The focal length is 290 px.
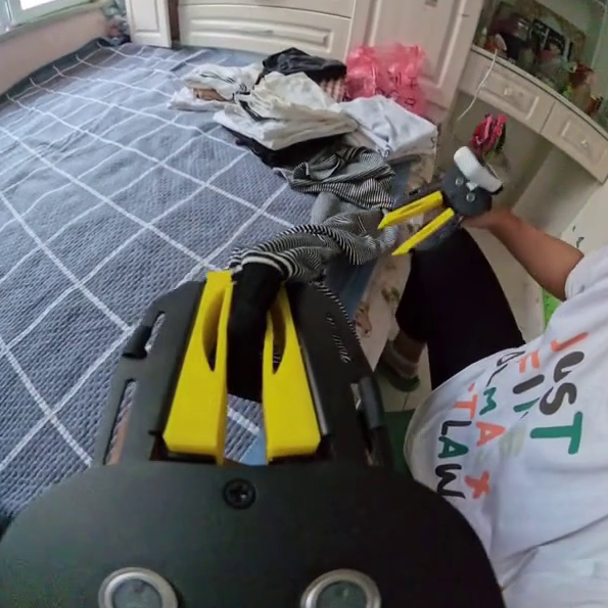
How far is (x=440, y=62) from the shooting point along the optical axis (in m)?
0.714

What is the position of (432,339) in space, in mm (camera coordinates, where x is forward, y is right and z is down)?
(505, 235, 67)

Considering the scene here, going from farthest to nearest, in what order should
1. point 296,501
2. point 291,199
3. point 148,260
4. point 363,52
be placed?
1. point 363,52
2. point 291,199
3. point 148,260
4. point 296,501

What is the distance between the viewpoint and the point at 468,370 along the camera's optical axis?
0.415 meters

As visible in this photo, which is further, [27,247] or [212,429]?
[27,247]

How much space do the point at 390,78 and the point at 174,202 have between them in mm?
766

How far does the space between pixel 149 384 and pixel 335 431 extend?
51 mm

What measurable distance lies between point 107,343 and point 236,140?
1.814ft

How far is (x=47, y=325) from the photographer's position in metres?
0.305

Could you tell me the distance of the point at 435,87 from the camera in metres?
0.790

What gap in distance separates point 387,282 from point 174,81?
3.338 feet

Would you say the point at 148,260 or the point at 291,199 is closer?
the point at 148,260

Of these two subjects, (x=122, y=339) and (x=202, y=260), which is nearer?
(x=122, y=339)

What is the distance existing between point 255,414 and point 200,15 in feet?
4.936

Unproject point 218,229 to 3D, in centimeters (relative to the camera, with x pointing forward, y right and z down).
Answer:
(46.8, -14.6, -12.8)

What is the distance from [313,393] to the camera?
0.079 metres

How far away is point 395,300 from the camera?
0.489 metres

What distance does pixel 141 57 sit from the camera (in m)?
0.900

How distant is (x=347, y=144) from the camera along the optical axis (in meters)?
0.648

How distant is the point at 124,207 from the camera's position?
1.482ft

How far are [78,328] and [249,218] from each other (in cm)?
34.1

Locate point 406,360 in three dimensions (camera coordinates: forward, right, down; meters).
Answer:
(0.738, 0.270, 0.148)

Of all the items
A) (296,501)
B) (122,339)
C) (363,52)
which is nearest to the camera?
(296,501)
